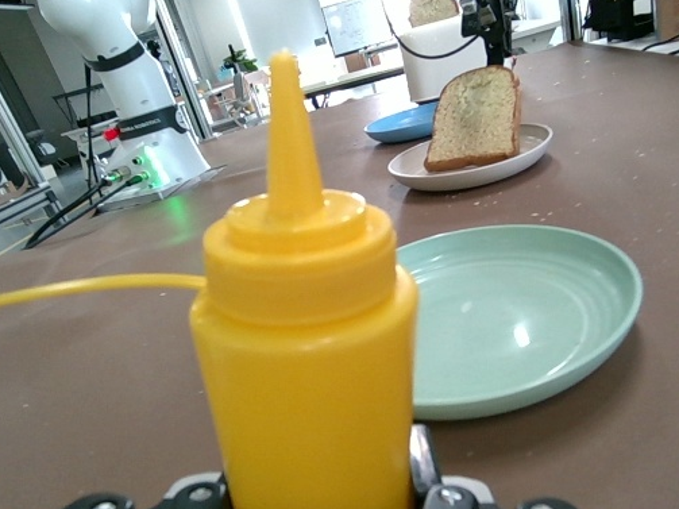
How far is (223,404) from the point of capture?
0.097 m

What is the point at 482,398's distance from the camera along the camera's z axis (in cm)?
22.1

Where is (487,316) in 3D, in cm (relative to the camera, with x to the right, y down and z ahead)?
(9.3, 3.9, 32.1)

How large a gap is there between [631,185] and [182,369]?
0.409 metres

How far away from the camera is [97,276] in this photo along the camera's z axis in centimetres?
66.1

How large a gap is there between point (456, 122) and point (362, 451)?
60.4 centimetres

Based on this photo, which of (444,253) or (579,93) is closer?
(444,253)

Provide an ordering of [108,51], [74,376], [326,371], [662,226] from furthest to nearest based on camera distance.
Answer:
[108,51] > [74,376] > [662,226] > [326,371]

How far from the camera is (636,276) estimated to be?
0.891 ft

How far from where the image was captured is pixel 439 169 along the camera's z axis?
0.630 meters

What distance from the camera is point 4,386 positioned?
446 mm

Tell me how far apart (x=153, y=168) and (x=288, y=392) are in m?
1.023

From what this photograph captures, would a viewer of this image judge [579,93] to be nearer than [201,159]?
Yes

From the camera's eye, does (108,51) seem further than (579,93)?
Yes

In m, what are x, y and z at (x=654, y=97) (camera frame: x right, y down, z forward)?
(0.441, -0.220, 0.702)

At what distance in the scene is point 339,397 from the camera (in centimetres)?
9.0

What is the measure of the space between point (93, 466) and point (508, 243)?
30.6 cm

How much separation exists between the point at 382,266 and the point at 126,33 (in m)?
1.047

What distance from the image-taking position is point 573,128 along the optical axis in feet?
2.189

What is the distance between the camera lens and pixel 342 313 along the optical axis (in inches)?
3.43

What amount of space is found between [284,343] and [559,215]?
41.0 cm

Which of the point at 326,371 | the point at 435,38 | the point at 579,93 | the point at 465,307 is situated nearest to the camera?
the point at 326,371

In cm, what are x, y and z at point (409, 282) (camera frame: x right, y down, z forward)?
(1.3, 0.5, 9.8)
